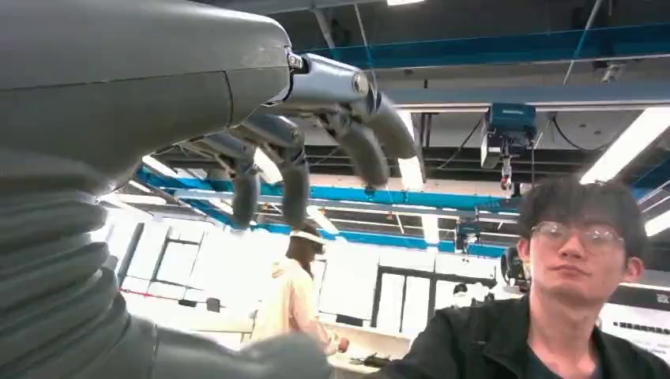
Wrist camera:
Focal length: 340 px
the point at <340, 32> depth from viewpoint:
2.500 metres
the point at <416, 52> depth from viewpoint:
2.166 metres
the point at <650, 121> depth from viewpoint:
2.105 metres
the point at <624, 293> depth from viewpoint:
4.319 metres
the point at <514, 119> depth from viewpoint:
1.911 metres
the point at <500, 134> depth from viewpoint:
1.975 metres
